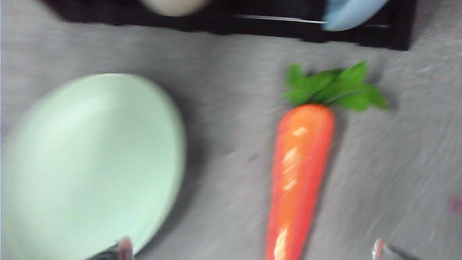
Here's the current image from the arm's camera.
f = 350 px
Is the green plate near x=94, y=158's pixel x-coordinate less than half the image width? Yes
Is the part of the green plate near x=94, y=158 lost if only the left half of the frame is kept? No
